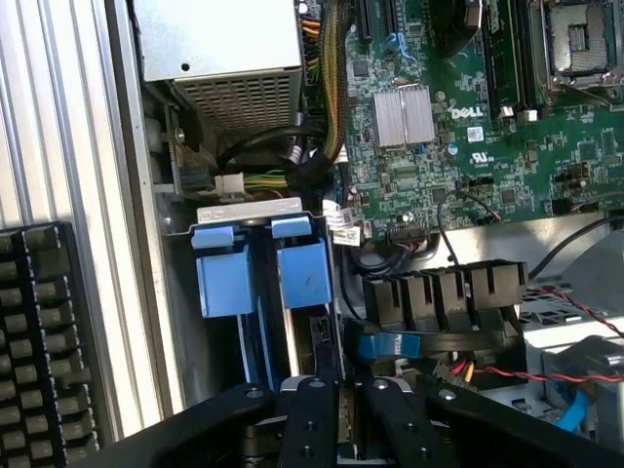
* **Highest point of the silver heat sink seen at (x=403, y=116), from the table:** 25 millimetres
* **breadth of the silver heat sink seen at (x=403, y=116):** 46 millimetres
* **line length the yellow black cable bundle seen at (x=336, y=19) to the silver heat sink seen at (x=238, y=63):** 98 millimetres
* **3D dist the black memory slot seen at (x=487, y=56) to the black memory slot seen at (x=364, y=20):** 104 millimetres
